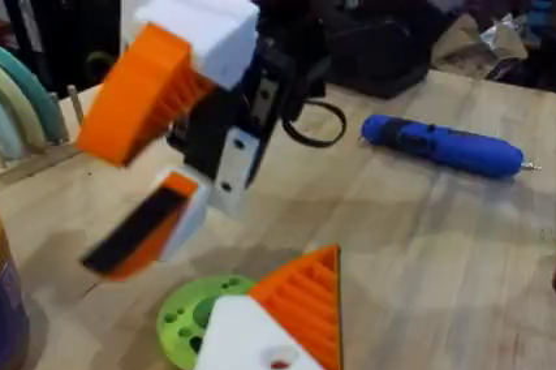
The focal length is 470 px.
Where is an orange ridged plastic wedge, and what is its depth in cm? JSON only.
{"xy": [151, 91], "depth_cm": 19.3}
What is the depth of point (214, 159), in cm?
29.5
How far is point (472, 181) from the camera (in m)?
0.58
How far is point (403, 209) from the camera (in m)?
0.52
